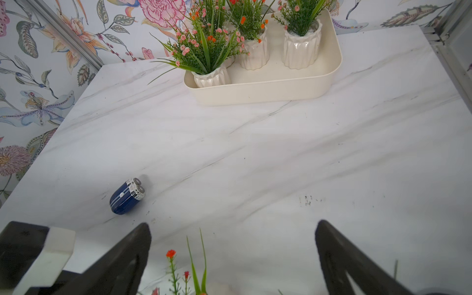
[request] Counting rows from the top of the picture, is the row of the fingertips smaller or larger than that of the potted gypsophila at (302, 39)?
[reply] Larger
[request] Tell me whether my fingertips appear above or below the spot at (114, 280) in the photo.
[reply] Above
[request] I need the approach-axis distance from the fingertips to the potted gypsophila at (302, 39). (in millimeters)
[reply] Approx. 381mm
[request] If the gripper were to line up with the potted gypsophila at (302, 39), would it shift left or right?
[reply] Right
